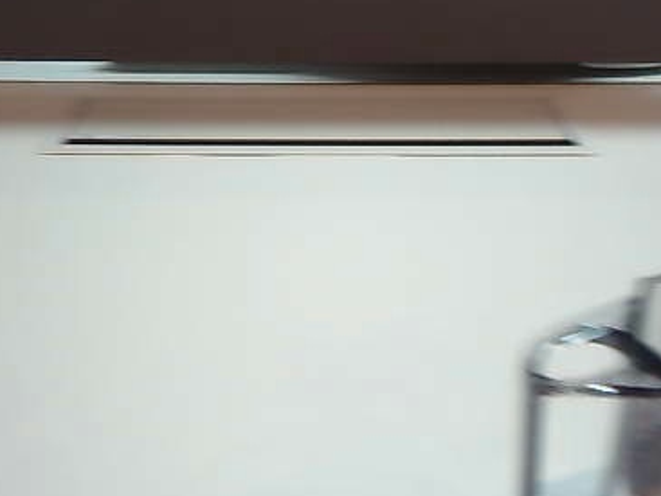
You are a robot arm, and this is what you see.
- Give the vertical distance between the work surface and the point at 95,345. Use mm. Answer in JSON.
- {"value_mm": 0}
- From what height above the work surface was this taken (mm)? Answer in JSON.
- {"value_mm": 237}
